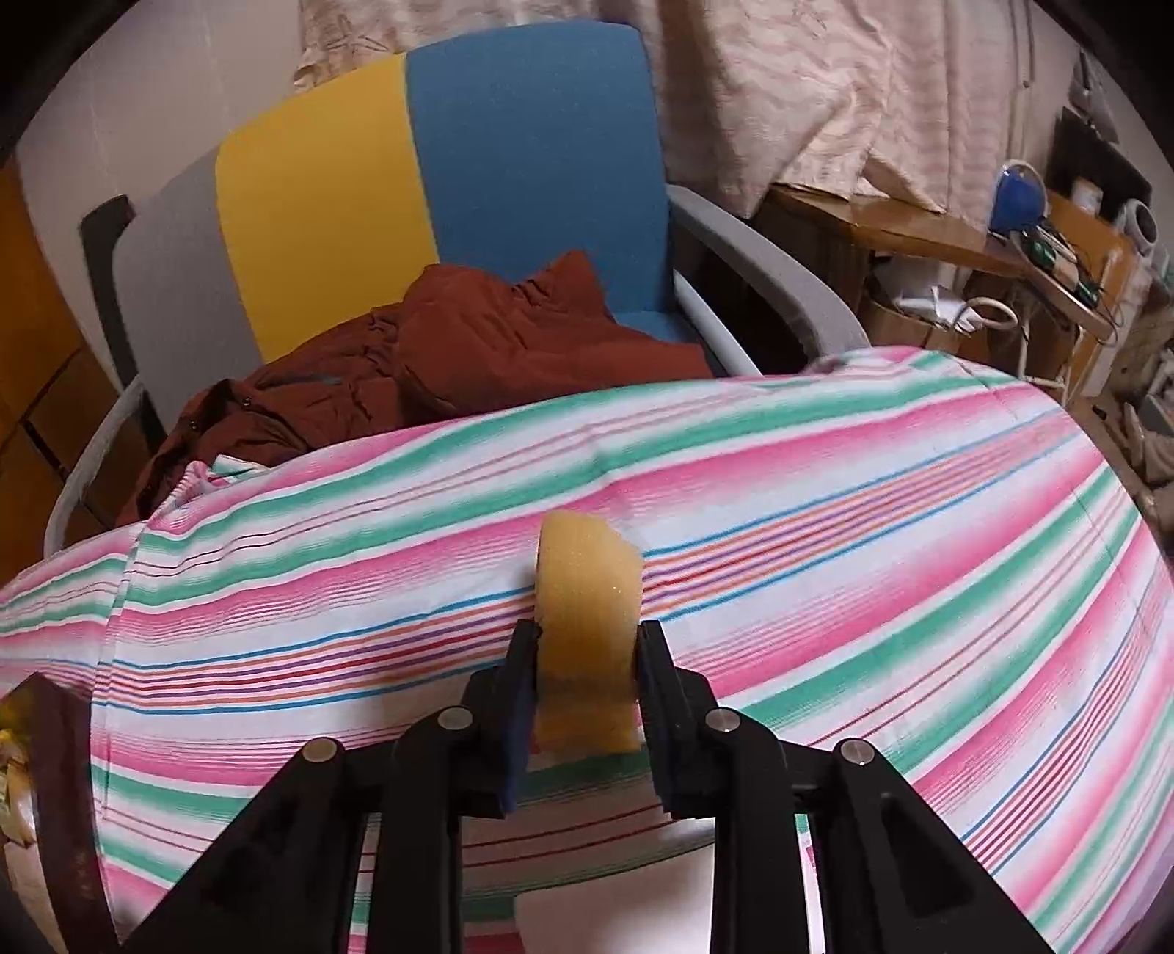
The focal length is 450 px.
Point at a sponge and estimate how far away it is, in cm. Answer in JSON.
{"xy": [588, 571], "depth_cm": 11.5}
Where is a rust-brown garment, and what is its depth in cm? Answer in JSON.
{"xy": [470, 343], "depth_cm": 25.9}
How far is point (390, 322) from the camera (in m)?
0.533
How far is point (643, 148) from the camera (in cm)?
52.3
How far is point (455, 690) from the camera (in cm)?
16.7
